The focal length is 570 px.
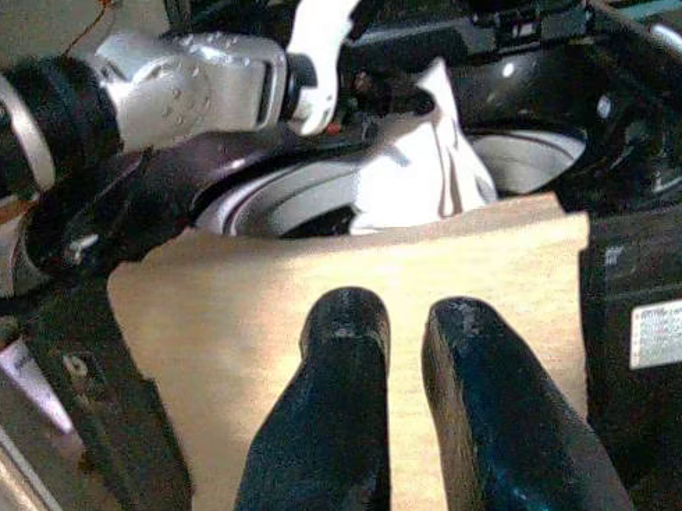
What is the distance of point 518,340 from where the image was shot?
0.267ft

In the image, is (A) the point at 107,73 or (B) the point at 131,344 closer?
(A) the point at 107,73

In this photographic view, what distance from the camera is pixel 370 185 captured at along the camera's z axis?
0.415m

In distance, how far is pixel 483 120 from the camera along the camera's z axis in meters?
0.664

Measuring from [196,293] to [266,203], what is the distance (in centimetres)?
30.2

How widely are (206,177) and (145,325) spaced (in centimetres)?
30.5

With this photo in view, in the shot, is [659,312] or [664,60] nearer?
[659,312]

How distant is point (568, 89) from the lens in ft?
1.926

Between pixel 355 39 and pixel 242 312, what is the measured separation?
23.4 centimetres

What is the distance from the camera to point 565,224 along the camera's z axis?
319 millimetres

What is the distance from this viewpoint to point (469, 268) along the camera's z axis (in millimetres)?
339

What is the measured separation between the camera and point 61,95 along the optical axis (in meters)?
0.284

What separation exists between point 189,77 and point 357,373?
0.295m

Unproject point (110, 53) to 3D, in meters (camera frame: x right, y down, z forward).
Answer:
(-0.124, -0.109, 0.309)

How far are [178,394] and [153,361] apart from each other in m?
0.032

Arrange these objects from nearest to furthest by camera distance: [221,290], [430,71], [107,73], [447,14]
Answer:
[107,73] → [221,290] → [430,71] → [447,14]

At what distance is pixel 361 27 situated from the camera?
440mm

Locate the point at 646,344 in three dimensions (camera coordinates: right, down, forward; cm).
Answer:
(18.7, 5.4, 33.5)

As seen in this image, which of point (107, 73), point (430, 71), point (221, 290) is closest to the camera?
point (107, 73)

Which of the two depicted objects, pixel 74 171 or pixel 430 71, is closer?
pixel 74 171

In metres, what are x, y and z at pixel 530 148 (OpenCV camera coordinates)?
(0.224, -0.126, 0.655)

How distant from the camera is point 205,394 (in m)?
0.419

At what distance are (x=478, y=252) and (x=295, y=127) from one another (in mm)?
177
